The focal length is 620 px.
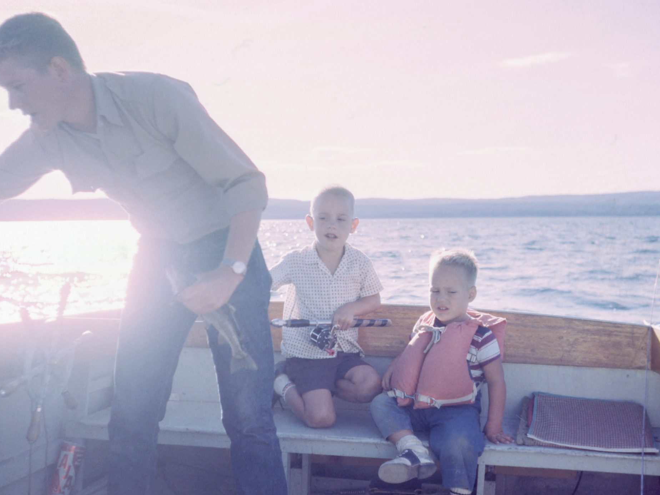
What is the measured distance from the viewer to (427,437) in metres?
2.48

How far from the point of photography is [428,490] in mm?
2821

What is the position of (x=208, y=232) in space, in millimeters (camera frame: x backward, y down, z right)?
(-1883, -44, -367)

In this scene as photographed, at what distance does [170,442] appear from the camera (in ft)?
8.76

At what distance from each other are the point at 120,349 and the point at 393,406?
44.9 inches

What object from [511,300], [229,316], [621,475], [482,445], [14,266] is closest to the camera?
[229,316]

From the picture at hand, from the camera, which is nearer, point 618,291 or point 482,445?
point 482,445

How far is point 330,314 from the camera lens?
296cm

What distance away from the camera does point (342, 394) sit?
9.13ft

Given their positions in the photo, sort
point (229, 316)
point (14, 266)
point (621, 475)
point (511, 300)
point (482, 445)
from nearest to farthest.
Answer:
point (229, 316) → point (482, 445) → point (621, 475) → point (511, 300) → point (14, 266)

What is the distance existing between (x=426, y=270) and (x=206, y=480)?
1848 cm

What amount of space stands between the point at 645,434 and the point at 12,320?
259 cm

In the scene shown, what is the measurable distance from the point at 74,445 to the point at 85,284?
23.0 metres

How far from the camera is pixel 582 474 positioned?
2.78 meters

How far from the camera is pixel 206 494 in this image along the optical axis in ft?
10.2

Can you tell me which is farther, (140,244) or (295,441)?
(295,441)

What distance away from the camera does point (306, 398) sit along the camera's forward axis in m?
2.67

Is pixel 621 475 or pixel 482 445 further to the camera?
pixel 621 475

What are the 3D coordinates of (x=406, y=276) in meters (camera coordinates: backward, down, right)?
(-19.42, 0.93, 2.42)

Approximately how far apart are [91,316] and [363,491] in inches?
58.6

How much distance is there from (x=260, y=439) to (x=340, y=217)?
4.12ft

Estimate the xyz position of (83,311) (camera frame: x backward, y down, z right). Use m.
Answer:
(-2.89, 0.30, -1.14)

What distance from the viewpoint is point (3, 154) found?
1932 mm
